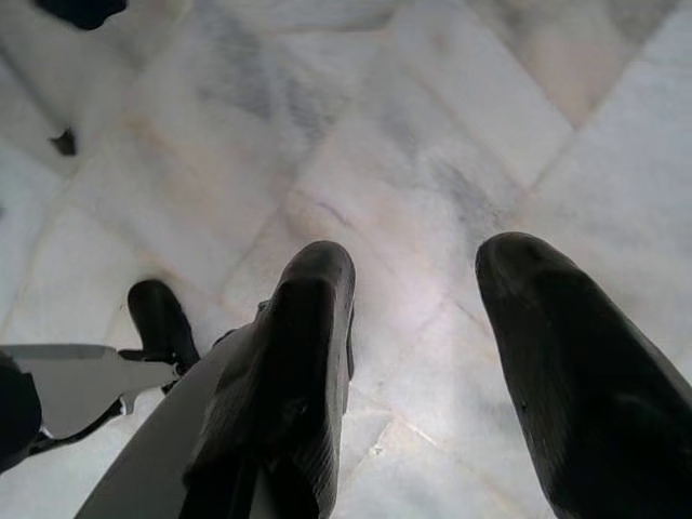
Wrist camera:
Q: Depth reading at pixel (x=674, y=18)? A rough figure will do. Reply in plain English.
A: Approximately 62 cm.
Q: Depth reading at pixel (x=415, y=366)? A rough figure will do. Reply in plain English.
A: Approximately 65 cm.
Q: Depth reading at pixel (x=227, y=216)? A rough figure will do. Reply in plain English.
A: Approximately 64 cm.
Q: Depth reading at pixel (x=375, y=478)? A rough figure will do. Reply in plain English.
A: Approximately 67 cm.
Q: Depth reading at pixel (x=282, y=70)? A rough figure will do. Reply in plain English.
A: Approximately 62 cm.
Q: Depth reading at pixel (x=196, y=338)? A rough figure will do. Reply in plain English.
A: Approximately 66 cm.
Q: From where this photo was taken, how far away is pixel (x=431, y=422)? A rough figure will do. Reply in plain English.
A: 66 cm.
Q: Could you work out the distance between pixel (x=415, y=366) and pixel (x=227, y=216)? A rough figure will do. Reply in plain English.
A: 36 cm or so.
